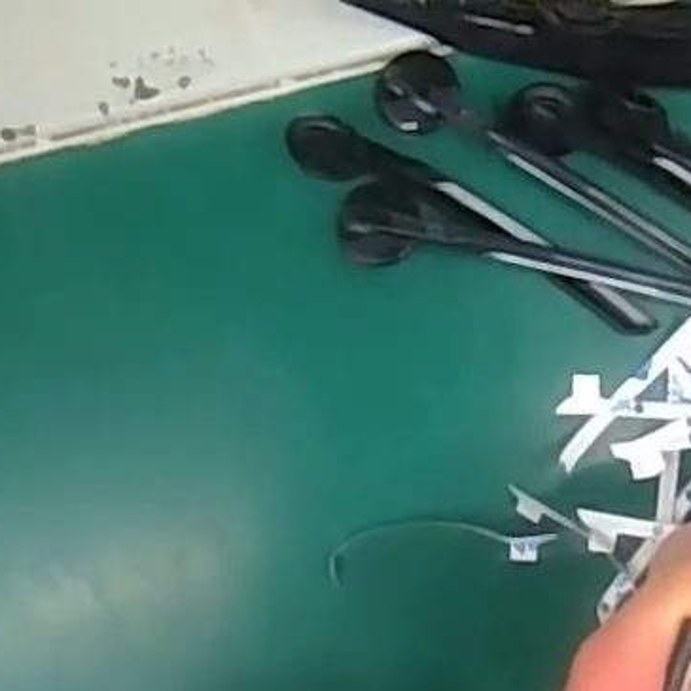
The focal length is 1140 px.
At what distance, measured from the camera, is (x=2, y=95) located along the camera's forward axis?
0.208 metres

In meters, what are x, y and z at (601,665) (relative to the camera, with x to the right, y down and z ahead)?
(0.033, 0.041, 0.146)

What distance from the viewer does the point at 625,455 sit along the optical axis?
0.671ft

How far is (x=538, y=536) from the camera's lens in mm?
204

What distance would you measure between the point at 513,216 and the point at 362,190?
2.8 cm

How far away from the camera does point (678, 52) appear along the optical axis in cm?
20.6

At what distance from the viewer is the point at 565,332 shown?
0.206m

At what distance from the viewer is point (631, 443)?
20.5cm

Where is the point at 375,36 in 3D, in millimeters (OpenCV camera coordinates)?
(6, -56, 209)

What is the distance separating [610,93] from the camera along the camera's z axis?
0.675ft

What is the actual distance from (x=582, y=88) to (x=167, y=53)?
7.5 centimetres

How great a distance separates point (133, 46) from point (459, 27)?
5.9 cm

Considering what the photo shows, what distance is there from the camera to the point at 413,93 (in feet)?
0.676

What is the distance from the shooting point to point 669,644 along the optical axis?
14.4 centimetres

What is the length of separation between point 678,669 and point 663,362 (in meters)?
0.074

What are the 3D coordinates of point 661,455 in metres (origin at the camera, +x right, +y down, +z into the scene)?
(0.057, 0.020, 0.203)

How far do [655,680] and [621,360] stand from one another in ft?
0.246
